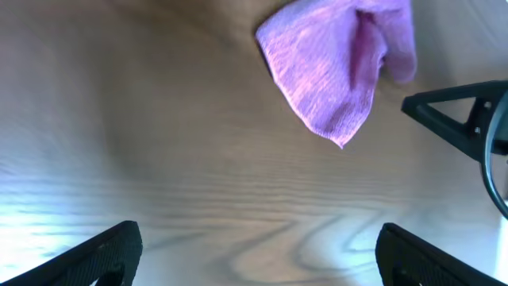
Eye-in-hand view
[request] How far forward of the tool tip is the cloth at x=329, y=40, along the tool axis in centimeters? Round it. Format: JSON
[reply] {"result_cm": 26}
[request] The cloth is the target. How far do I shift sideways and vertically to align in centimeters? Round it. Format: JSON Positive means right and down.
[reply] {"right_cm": 9, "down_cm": -5}
